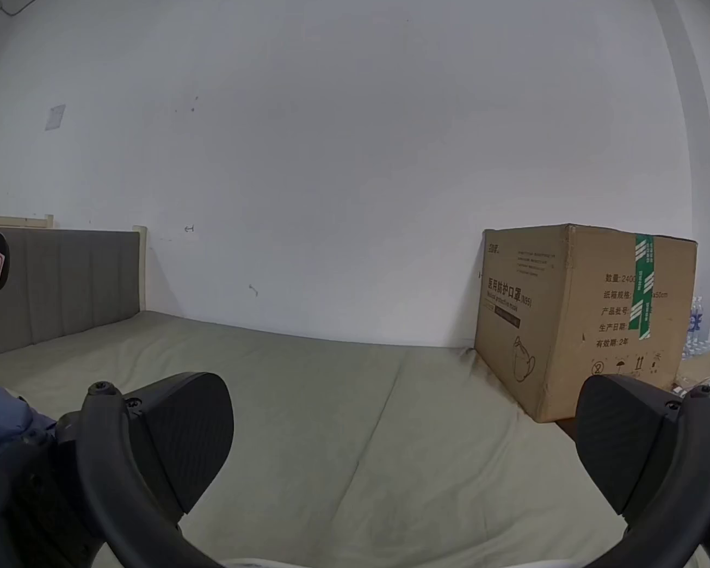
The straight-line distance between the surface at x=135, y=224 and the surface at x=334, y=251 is 101.5cm.
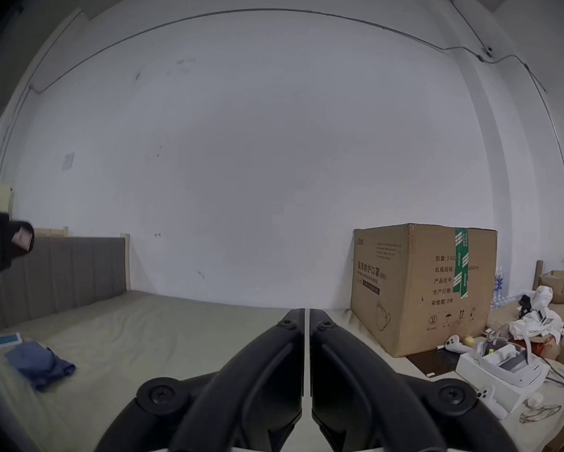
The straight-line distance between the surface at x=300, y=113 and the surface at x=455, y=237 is 116.8cm.
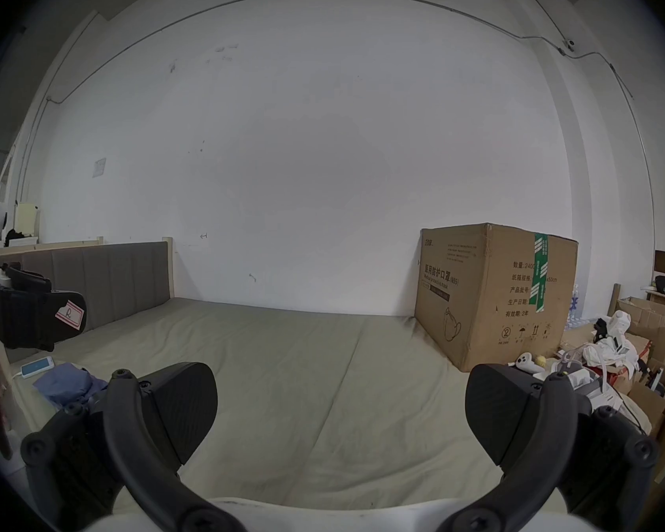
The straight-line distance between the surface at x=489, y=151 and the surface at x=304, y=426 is 165.5cm.
